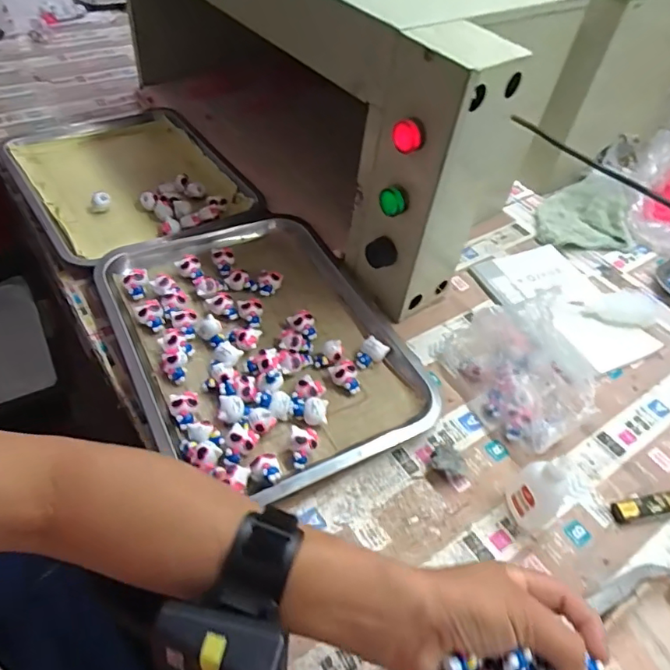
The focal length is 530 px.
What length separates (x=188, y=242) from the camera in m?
0.645

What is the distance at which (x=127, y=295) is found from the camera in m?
0.589

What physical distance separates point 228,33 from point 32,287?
509 millimetres

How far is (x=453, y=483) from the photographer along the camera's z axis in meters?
0.479

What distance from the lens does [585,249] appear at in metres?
0.736

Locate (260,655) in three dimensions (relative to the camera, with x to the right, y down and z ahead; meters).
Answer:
(-0.036, 0.156, 0.260)

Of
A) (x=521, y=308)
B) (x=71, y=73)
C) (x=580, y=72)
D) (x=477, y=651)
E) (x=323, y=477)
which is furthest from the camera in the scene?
(x=71, y=73)

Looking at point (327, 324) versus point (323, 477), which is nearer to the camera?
point (323, 477)

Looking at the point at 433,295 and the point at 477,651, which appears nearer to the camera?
the point at 477,651

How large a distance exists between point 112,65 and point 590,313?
966 millimetres

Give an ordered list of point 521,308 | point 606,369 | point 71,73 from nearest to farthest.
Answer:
1. point 521,308
2. point 606,369
3. point 71,73

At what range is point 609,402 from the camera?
0.561 meters

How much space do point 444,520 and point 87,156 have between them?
688 mm

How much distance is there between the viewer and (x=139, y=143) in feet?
2.664

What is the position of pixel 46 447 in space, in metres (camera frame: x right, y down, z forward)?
(-0.164, 0.064, 0.302)

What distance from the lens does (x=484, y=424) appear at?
0.529 m

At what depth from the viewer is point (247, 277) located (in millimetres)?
611

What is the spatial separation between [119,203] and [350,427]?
0.444m

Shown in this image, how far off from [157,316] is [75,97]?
60.1 centimetres

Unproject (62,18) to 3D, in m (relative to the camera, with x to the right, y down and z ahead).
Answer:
(-0.596, -0.692, 1.167)

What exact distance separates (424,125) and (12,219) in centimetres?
106.0

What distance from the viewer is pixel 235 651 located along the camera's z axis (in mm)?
260
